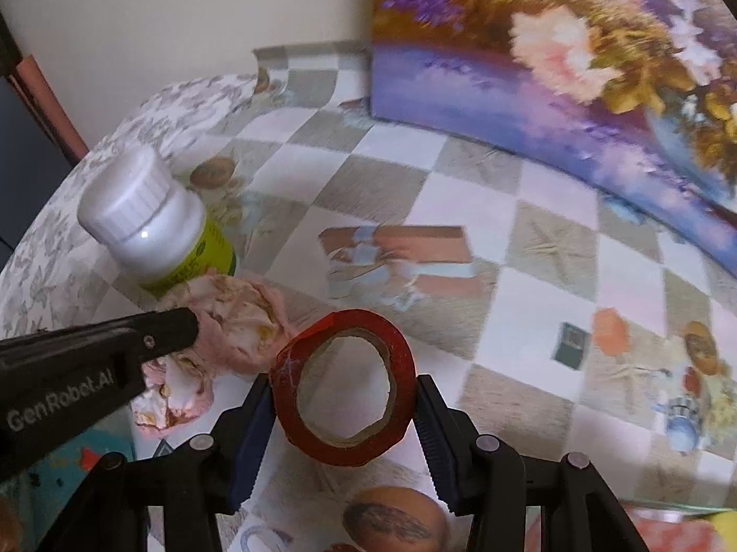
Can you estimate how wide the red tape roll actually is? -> 5.4 cm
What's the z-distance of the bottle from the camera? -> 12.7 cm
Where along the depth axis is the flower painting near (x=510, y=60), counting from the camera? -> 16.6 cm
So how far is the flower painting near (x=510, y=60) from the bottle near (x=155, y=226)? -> 25.7 cm
